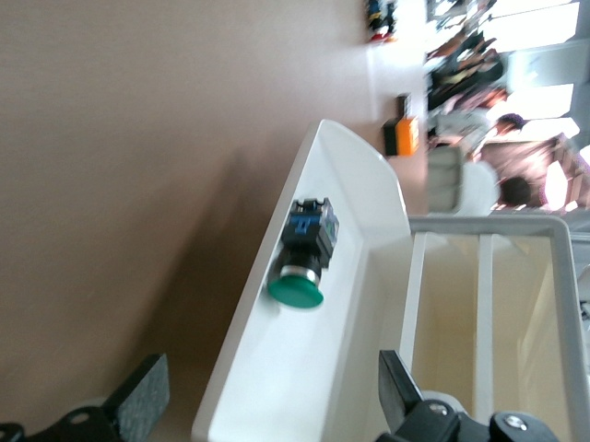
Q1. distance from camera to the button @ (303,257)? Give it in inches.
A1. 9.8 in.

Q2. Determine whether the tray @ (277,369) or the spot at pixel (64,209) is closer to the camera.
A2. The spot at pixel (64,209).

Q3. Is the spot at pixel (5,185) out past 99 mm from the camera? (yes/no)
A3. Yes.

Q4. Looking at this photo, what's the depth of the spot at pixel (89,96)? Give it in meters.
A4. 0.213 m.

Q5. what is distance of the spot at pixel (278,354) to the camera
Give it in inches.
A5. 10.9 in.

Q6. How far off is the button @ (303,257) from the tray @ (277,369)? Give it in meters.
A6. 0.095 m.

